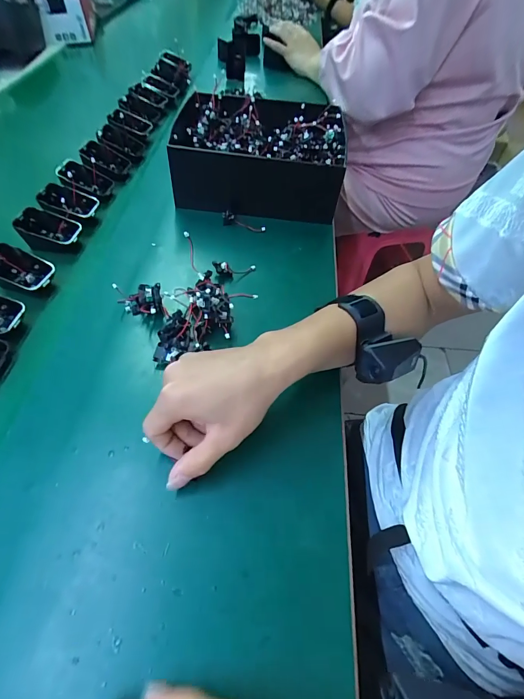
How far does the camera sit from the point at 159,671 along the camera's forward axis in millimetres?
225

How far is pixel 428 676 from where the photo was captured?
0.33 m

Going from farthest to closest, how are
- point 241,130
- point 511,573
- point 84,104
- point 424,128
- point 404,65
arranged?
point 84,104
point 424,128
point 404,65
point 241,130
point 511,573

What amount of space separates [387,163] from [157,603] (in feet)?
3.01

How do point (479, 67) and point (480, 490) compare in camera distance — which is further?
point (479, 67)

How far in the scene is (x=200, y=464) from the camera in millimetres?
273

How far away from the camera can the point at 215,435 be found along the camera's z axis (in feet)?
0.89

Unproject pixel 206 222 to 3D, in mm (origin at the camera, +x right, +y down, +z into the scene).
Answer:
(-79, -183, 505)

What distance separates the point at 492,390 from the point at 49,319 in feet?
1.47

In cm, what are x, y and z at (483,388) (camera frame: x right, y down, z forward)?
(17.7, 3.1, 28.2)

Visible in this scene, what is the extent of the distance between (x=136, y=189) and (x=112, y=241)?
0.11 meters

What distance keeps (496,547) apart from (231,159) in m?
0.49

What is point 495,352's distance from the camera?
0.27 metres

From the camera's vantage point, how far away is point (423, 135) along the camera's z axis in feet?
2.53

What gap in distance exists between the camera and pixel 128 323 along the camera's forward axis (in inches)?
15.82

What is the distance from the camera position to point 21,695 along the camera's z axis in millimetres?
217

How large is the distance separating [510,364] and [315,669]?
251 mm

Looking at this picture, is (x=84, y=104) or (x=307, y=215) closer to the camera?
(x=307, y=215)

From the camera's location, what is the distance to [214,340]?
37.7cm

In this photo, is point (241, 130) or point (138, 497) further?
point (241, 130)

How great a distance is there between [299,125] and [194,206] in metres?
0.19

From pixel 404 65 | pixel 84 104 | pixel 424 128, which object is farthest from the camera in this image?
pixel 84 104

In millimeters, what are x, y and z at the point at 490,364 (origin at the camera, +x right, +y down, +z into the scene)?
(176, 11, 272)
